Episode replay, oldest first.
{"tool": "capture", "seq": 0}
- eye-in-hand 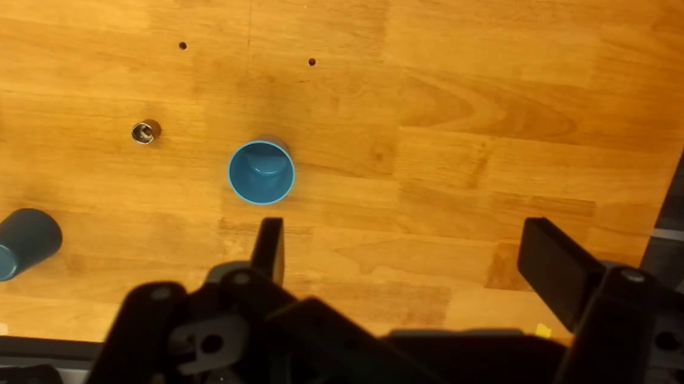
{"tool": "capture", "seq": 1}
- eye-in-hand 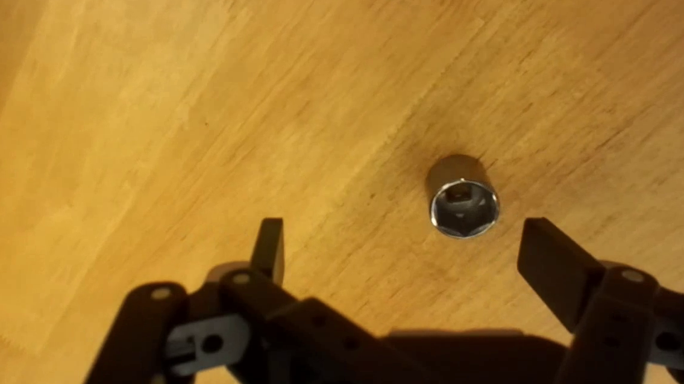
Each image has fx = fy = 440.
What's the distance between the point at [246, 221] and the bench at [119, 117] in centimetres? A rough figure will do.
Just about 8 centimetres.
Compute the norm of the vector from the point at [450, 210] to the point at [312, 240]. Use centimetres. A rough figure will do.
approx 7 centimetres
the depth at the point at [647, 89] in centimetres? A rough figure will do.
Close to 18 centimetres.
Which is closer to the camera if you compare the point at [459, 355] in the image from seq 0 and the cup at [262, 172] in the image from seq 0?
The point at [459, 355] in the image from seq 0 is nearer the lens.
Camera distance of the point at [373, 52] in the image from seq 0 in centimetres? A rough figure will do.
55 centimetres or so.
